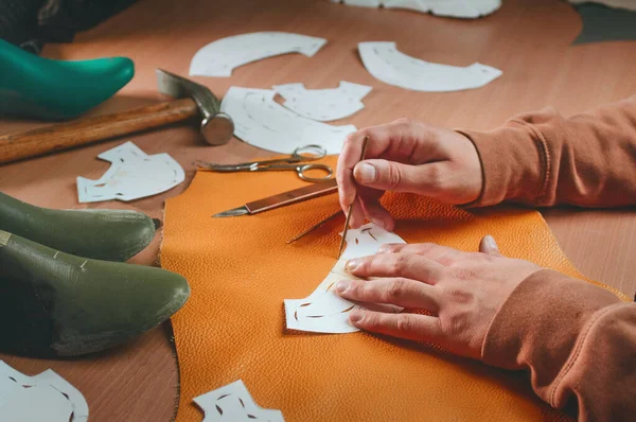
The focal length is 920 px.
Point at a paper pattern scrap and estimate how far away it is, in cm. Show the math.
Location: (422, 70)
Edges: (361, 58), (498, 76)
Size in pixels = sqrt((498 - 361)^2 + (76 - 58)^2) = 138 px
Actual size: about 16.9 cm
Depth = focal length * actual size / size in pixels = 920 * 16.9 / 138 = 112.7 cm
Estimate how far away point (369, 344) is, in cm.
71.4
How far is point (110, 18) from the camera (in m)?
1.265
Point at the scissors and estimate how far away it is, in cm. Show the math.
Location: (281, 164)
Edges: (199, 166), (330, 166)
Size in pixels = 330 - 199 = 131 px
Actual size: about 13.1 cm
Depth = focal length * actual size / size in pixels = 920 * 13.1 / 131 = 92.0 cm
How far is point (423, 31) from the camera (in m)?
1.258
